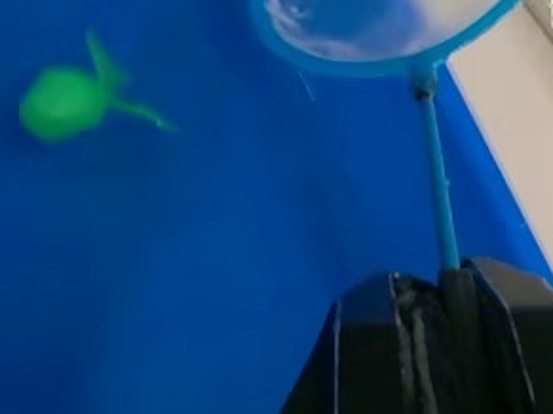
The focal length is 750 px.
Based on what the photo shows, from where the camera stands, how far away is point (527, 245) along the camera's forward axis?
20.6 centimetres

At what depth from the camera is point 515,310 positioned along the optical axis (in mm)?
70

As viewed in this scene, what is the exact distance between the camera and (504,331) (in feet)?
0.22

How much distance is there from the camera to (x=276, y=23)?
0.595 feet

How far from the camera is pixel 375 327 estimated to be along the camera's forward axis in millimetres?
72

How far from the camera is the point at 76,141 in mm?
218

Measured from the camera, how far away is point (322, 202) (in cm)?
24.9

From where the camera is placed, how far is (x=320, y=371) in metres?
0.07

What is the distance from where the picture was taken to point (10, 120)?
8.37 inches
